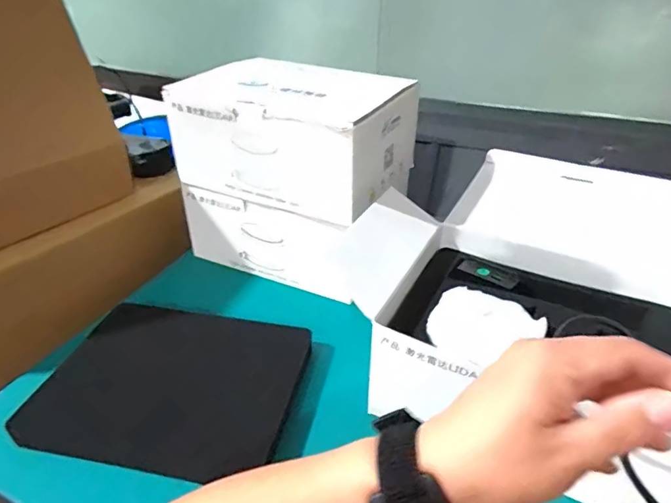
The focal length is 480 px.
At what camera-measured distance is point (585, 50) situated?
174.6 cm

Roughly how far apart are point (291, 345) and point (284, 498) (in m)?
0.326

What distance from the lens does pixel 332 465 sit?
0.247 m

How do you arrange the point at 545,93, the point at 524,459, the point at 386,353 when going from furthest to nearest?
the point at 545,93, the point at 386,353, the point at 524,459

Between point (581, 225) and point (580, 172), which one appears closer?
point (581, 225)

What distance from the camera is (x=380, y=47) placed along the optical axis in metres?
1.316

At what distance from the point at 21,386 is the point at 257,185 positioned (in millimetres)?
337

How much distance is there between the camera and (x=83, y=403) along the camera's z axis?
0.503 metres

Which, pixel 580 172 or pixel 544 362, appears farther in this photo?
pixel 580 172

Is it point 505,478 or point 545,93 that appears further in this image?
point 545,93

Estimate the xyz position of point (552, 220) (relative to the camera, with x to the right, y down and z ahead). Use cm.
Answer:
(27.8, -3.9, 61.2)

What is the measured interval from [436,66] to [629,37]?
0.767m

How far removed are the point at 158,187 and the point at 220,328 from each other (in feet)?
1.137

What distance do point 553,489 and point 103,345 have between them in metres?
0.495

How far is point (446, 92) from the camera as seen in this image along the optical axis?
1564 mm

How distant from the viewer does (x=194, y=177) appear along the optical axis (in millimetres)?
678

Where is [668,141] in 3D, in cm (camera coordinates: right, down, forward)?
(62.1, -20.6, 88.2)

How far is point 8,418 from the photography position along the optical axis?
468 mm

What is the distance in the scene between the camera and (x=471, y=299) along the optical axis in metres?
0.502

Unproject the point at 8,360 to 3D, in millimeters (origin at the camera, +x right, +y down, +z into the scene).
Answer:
(-434, 145, 657)

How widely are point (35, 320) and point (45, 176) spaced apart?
0.744ft

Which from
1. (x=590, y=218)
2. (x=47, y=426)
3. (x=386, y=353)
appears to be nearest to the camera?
(x=386, y=353)

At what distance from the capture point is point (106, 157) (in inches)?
33.12
